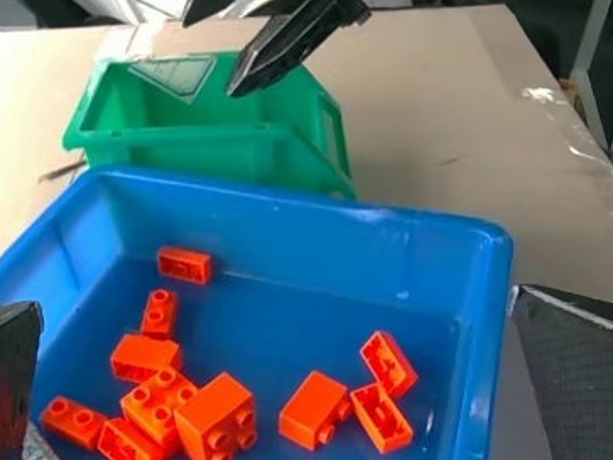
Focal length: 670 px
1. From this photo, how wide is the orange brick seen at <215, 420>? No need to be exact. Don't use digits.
Four centimetres
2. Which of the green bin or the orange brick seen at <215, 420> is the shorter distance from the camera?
The orange brick
